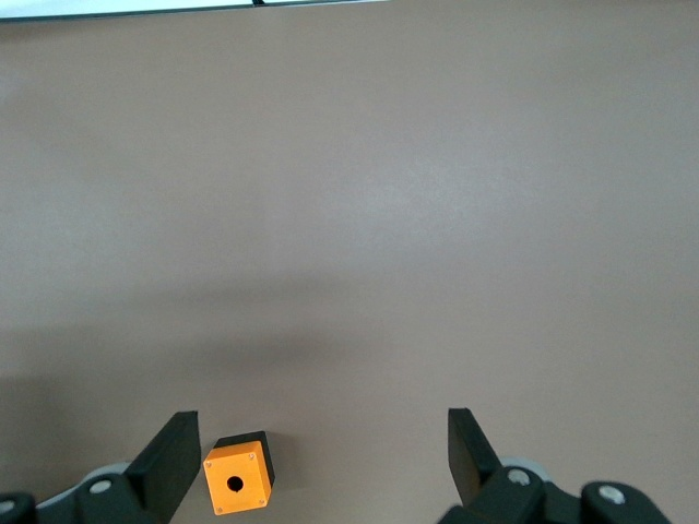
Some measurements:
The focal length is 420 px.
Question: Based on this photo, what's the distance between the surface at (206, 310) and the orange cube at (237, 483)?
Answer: 9.4 in

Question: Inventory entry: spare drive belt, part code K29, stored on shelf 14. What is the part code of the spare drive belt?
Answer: K29

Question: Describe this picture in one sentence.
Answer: Two black gripper fingers reach in from the bottom of the view over a plain, pale greyish-beige surface, with a small orange and black block that has a dark round spot on its face near the left finger.

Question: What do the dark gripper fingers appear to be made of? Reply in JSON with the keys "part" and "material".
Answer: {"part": "gripper fingers", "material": "black plastic or dark-coated metal, hard to tell which"}

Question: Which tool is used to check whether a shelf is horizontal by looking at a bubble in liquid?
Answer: A spirit level

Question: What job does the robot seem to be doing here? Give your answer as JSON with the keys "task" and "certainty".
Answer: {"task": "possibly moving in to pick up a small object", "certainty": "low, since nothing is held between the fingers"}

